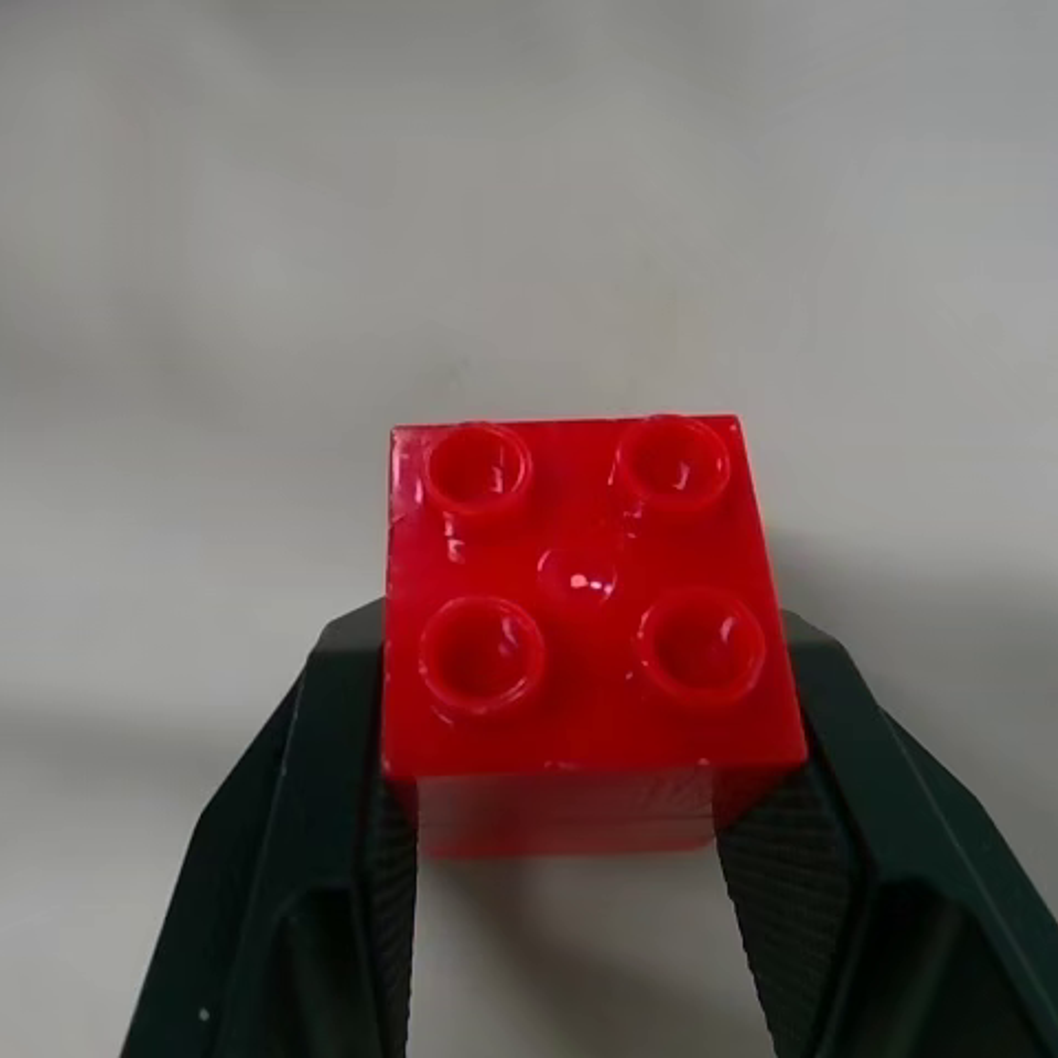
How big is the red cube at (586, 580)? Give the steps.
Physical span ≈ 4.0 cm
Edges: (579, 421), (598, 852)
Span in the image = √((598 − 579)² + (852 − 421)²) = 431 px
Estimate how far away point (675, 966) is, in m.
0.085
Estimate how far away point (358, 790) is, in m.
0.065
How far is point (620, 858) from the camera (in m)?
0.089
